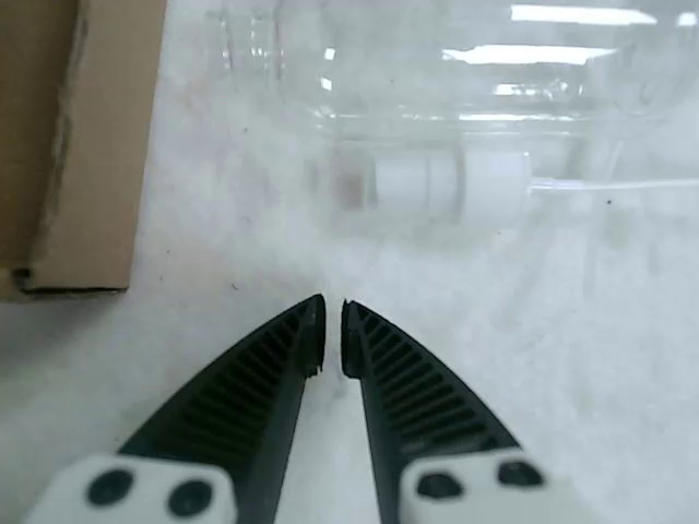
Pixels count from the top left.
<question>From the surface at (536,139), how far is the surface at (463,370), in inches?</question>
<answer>2.9 inches</answer>
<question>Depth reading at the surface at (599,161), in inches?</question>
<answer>6.0 inches</answer>
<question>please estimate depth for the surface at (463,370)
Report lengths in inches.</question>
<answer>5.7 inches</answer>
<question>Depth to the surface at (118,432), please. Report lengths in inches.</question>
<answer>5.3 inches</answer>
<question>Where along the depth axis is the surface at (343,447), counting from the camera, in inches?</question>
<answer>5.5 inches</answer>
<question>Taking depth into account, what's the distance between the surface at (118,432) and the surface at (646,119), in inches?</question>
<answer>7.1 inches</answer>
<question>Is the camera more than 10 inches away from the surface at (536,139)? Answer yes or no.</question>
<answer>No</answer>
